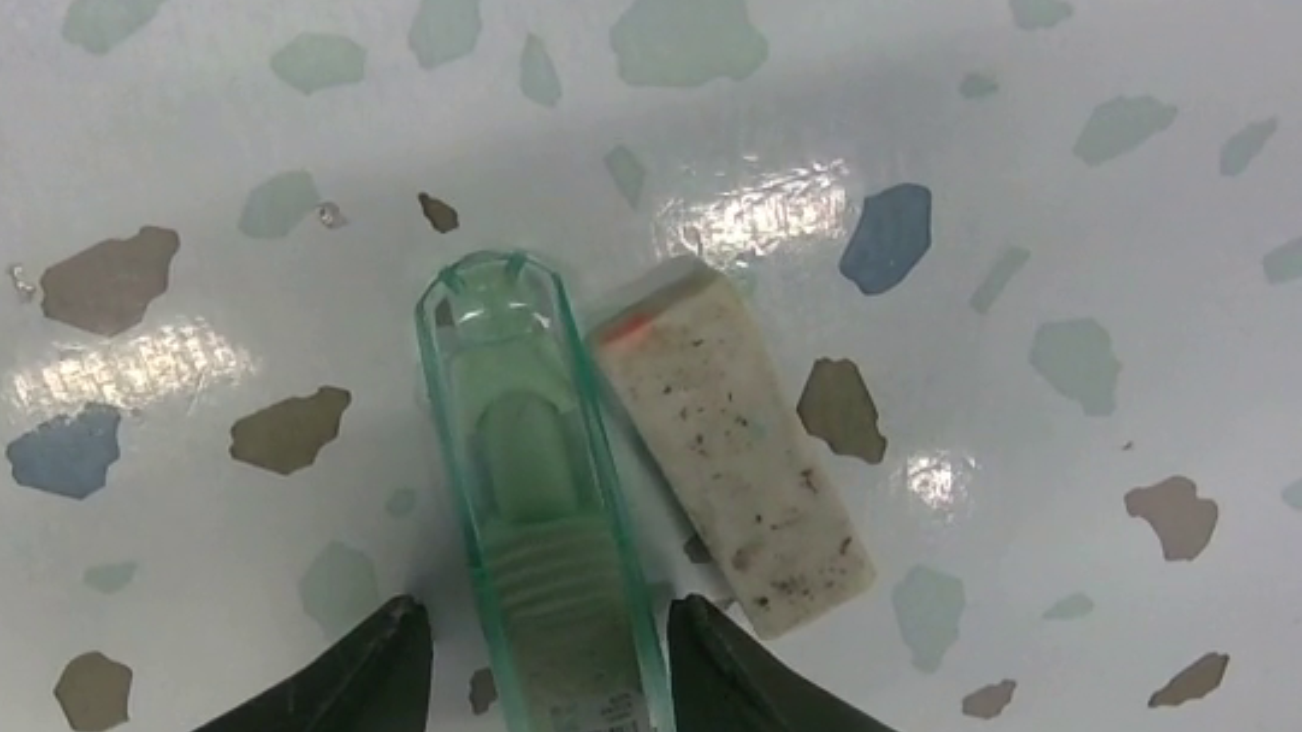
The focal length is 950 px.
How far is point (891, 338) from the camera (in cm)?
13.9
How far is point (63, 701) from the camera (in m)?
0.153
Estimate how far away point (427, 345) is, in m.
0.133
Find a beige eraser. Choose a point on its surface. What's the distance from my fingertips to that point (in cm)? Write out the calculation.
Where the fingertips would meet: at (542, 615), depth ~ 14.9 cm
Beige eraser: at (684, 359), depth ~ 12.5 cm
Ahead = object depth - fingertip depth = 12.5 - 14.9 = -2.4 cm
Right of the fingertips ~ 1.9 cm
Down from the fingertips ~ -3.6 cm
Total distance = sqrt(ahead**2 + right**2 + down**2) = sqrt((-2.4)**2 + 1.9**2 + (-3.6)**2) = 4.7 cm
